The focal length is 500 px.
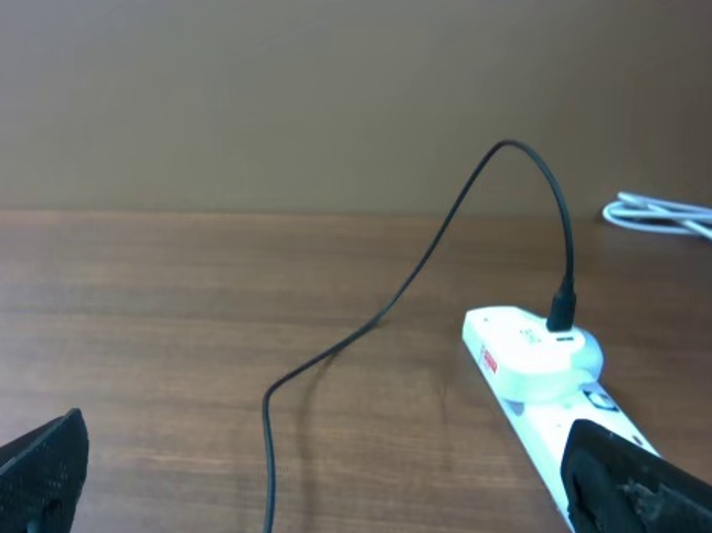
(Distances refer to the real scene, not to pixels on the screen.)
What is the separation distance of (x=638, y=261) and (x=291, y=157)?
1.298ft

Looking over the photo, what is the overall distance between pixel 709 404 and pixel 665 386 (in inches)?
1.05

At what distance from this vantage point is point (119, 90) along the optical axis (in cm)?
54.6

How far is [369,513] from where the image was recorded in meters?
0.268

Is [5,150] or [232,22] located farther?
[5,150]

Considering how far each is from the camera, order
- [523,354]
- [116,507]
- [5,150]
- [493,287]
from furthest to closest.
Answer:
1. [5,150]
2. [493,287]
3. [523,354]
4. [116,507]

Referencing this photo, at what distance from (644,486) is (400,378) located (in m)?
0.291

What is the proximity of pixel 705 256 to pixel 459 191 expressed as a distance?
26.6 cm

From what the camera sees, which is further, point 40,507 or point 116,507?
point 116,507

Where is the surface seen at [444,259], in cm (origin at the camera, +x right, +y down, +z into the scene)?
(9.1, -0.7, 52.3)

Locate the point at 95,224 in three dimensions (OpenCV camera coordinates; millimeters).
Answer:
(-316, -51, 579)

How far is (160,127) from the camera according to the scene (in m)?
0.568

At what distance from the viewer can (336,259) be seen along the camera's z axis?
1.697ft

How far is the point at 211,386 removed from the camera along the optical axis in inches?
13.67

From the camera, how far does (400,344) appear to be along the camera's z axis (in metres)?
0.395

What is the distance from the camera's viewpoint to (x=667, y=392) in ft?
1.179

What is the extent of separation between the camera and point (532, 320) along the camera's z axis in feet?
1.106

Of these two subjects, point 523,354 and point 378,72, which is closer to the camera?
point 523,354

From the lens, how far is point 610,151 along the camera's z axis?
0.593 m

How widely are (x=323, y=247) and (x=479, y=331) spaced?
23.1 centimetres

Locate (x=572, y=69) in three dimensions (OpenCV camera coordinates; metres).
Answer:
(0.234, -0.215, 0.546)

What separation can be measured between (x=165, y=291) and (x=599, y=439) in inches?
16.89

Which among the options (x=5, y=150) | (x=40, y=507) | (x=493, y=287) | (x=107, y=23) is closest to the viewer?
(x=40, y=507)
